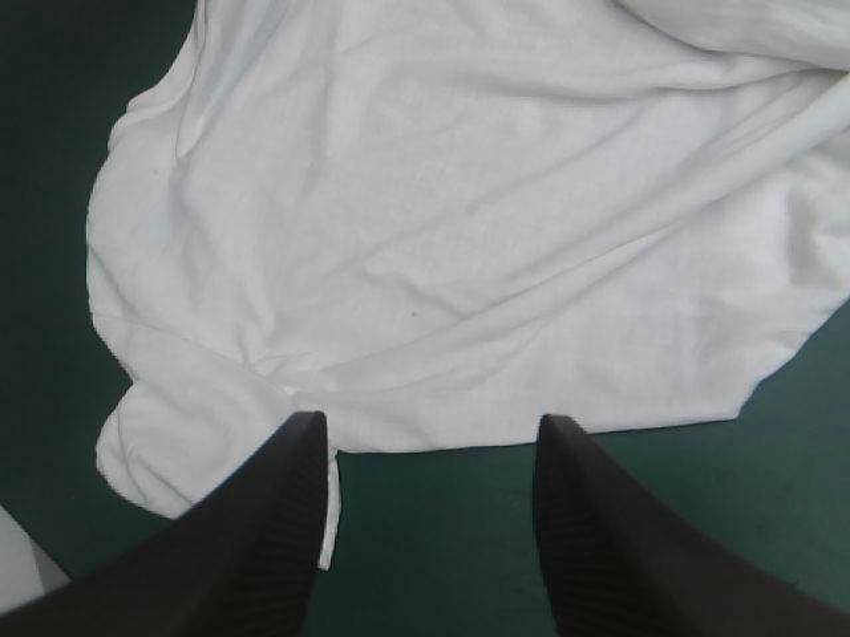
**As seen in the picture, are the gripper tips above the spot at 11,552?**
yes

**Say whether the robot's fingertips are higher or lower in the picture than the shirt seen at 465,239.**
lower

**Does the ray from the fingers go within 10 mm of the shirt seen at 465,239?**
no

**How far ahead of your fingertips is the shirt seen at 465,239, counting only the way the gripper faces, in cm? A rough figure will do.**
roughly 23 cm

